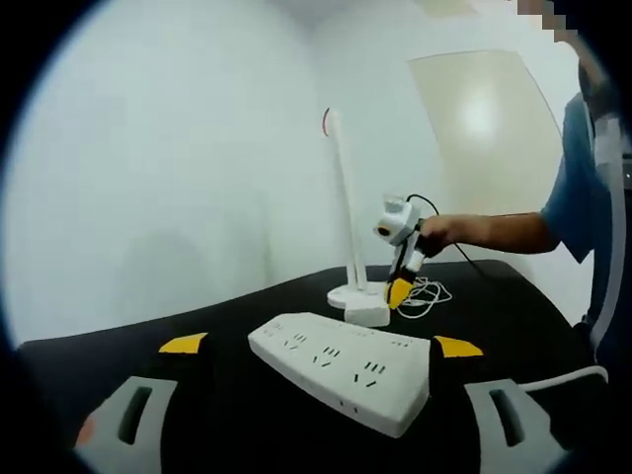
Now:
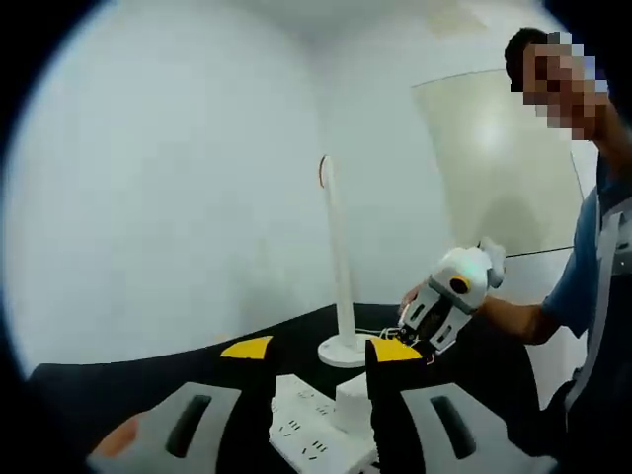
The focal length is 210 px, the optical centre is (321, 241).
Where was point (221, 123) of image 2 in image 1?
[223, 85]
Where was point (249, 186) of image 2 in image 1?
[249, 143]
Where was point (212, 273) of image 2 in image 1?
[211, 225]
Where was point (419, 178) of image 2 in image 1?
[414, 142]
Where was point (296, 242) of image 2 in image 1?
[294, 201]
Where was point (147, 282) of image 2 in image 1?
[142, 235]
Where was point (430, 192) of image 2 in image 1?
[425, 155]
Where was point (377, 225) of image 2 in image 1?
[374, 187]
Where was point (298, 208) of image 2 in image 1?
[296, 169]
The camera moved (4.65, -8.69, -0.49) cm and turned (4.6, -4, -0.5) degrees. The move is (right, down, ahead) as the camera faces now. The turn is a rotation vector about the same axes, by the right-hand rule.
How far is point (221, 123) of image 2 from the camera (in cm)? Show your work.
In image 1: (223, 85)
Lens distortion: too large to triangulate
Estimated depth: about 54.8 cm
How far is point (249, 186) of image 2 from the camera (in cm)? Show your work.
In image 1: (249, 143)
Lens distortion: too large to triangulate
Estimated depth: about 62.3 cm
